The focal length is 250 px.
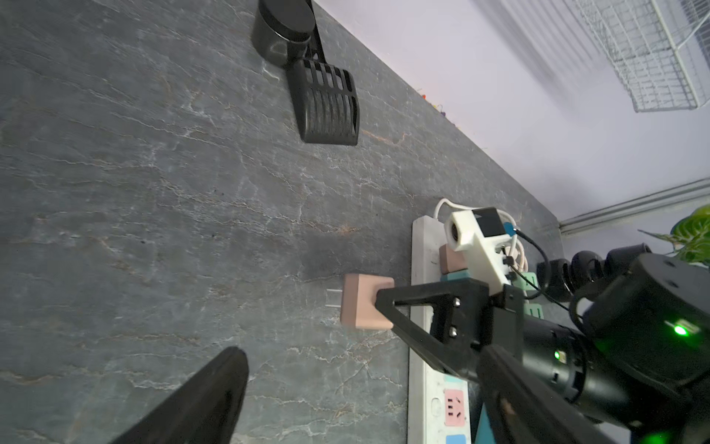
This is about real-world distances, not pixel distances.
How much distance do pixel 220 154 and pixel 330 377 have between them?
247mm

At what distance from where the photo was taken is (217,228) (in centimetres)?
24.2

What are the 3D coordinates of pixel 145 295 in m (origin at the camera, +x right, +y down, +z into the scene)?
(-0.172, 0.058, 0.200)

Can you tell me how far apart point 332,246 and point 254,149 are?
0.140 metres

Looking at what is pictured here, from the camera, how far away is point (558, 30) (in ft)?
1.400

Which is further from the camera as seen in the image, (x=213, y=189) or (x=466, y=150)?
(x=466, y=150)

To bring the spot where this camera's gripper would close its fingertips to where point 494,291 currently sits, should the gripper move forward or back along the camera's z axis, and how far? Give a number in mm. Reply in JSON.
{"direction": "forward", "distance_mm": 99}

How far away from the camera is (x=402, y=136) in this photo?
1.479 feet

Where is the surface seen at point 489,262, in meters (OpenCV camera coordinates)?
(0.112, 0.034, 0.212)

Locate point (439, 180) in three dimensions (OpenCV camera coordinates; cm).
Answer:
(15.4, -6.8, 47.2)

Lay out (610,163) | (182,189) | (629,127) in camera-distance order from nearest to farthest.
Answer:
1. (182,189)
2. (629,127)
3. (610,163)

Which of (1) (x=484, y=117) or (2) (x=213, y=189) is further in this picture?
(1) (x=484, y=117)

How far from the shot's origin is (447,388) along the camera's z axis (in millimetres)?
296

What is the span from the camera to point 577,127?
1.799ft

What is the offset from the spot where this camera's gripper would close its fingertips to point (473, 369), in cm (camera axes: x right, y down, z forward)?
(7.7, 4.4, 7.1)

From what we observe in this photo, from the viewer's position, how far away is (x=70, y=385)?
6.61 inches

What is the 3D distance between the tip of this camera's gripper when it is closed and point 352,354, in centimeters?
20.2

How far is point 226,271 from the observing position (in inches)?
9.25

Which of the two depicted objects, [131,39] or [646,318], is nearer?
[646,318]

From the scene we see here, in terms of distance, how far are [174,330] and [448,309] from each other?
21.9cm

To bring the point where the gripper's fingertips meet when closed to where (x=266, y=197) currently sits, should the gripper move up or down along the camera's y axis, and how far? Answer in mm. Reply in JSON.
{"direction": "up", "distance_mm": 73}

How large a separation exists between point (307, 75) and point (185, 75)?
13.5 cm

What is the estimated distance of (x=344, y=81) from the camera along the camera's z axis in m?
0.352

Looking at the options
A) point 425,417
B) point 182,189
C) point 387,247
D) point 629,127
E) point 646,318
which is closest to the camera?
point 646,318

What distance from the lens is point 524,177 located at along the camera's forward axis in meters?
0.678

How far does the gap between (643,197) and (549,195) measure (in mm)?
214

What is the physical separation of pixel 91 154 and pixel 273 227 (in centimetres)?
15.8
